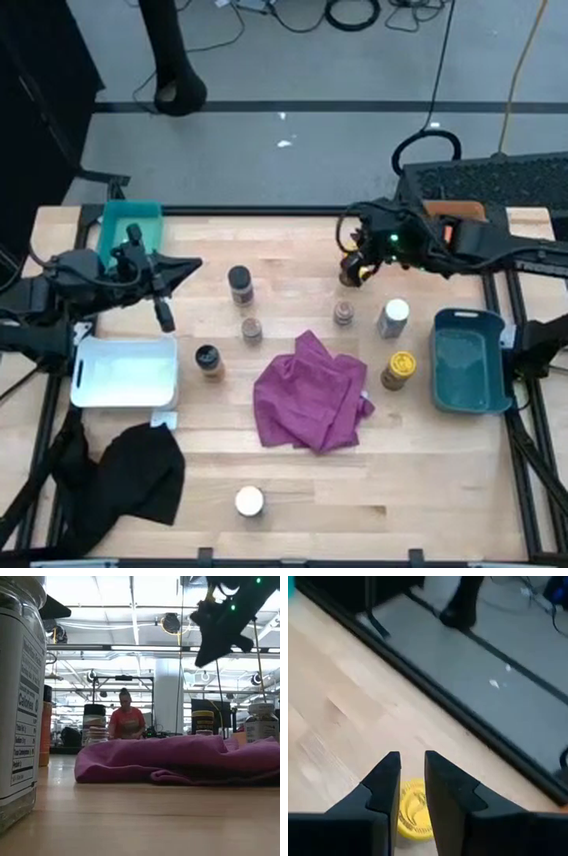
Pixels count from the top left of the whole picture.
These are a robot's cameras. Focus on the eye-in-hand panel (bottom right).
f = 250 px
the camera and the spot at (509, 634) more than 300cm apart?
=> nope
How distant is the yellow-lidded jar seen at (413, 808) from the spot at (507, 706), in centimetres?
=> About 138.5cm apart.
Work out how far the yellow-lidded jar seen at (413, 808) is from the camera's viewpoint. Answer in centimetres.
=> The depth is 20.1cm.
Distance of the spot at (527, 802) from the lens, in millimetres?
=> That's 337mm.
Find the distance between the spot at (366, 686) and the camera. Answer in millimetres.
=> Approximately 378mm.
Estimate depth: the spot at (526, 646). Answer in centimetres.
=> Maybe 180.7cm.
